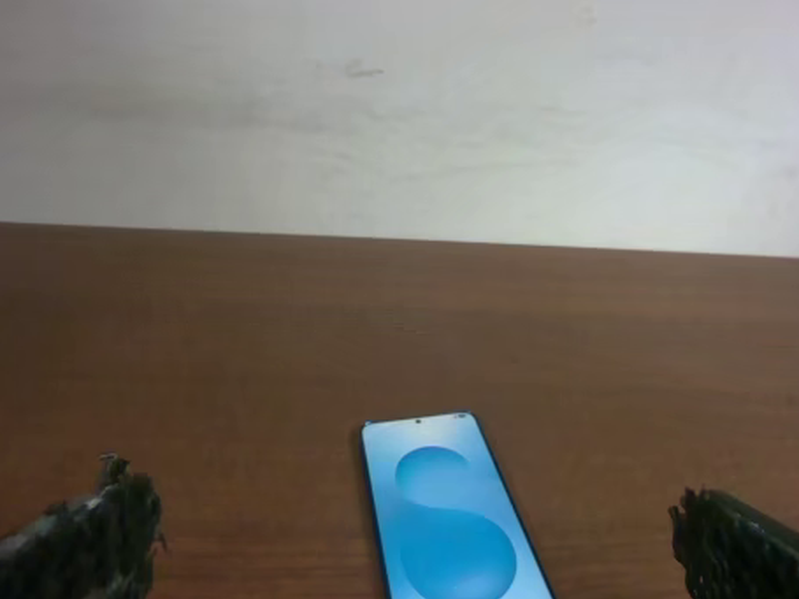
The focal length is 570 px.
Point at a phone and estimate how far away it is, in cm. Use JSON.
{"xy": [460, 568], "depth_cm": 27.1}
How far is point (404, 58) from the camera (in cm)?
54.2
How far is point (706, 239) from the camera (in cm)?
63.7
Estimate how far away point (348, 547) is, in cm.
28.9
